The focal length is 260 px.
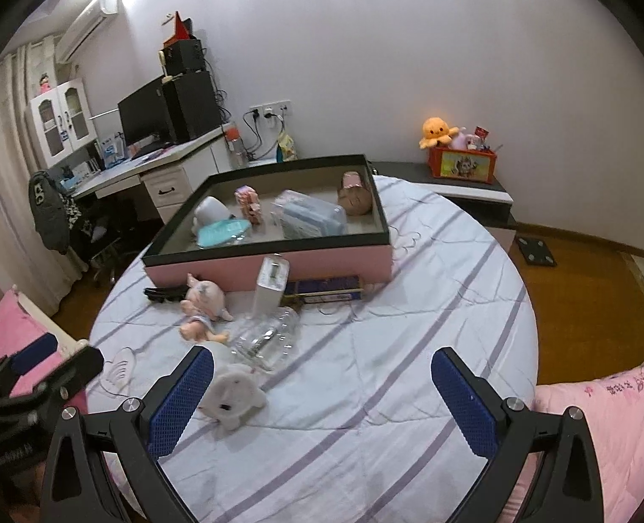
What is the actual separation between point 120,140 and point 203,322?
222.4cm

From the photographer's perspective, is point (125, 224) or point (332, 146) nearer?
point (332, 146)

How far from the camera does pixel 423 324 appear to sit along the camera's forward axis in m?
0.210

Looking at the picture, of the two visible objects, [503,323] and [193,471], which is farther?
[503,323]

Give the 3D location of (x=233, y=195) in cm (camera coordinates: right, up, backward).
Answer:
(-15.9, 12.1, -44.6)

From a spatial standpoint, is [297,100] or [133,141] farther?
[133,141]

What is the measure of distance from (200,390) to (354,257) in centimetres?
18.0

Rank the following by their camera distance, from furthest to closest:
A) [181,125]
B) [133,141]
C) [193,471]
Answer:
[133,141], [181,125], [193,471]

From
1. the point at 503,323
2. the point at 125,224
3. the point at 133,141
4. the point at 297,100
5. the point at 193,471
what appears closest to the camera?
the point at 193,471

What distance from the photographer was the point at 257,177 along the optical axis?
0.428 metres

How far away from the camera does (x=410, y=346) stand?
19.7 cm

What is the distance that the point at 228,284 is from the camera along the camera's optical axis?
0.270 metres

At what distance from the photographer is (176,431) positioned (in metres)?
0.065

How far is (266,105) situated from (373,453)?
1540 millimetres

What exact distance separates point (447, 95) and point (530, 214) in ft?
3.039

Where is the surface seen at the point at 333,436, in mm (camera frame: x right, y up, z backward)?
(8, -120, -150)

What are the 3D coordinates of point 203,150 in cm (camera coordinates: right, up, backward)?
(-58.9, 56.4, -112.4)

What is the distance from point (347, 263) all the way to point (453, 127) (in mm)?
1320

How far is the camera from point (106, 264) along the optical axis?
1.505m

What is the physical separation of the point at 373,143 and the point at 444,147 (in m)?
0.408

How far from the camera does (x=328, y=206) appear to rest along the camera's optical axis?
0.258 meters

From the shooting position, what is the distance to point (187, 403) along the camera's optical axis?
77 mm

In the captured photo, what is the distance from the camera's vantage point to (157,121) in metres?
1.204
